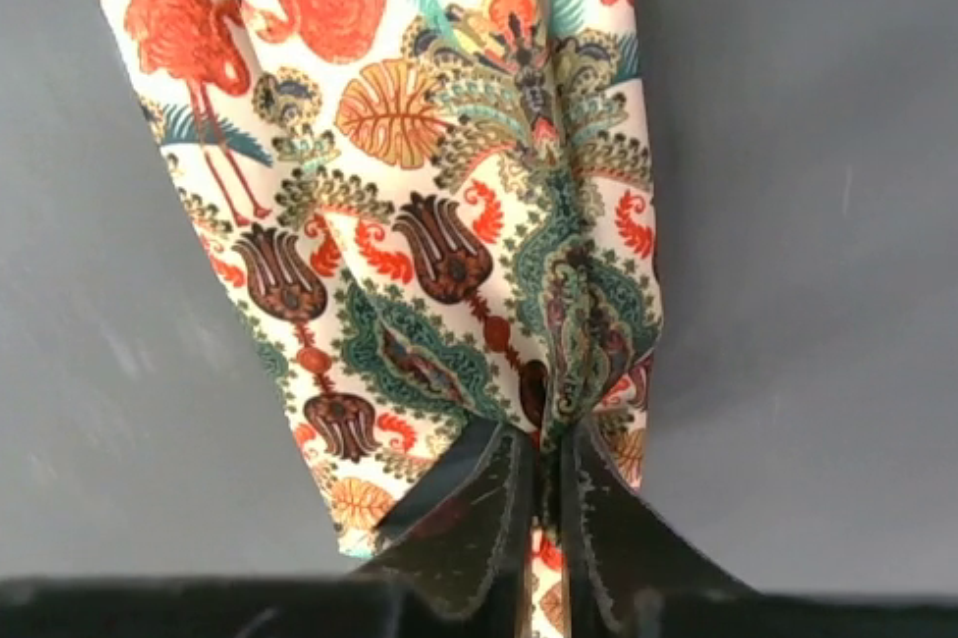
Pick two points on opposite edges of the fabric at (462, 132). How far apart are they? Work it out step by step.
Actual size ≈ 6.8 cm
Edges: (186, 209), (639, 83)
Size in the image = sqrt((639 - 186)^2 + (209 - 83)^2) = 470 px
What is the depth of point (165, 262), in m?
0.130
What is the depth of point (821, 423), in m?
0.153
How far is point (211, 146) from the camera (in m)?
0.107
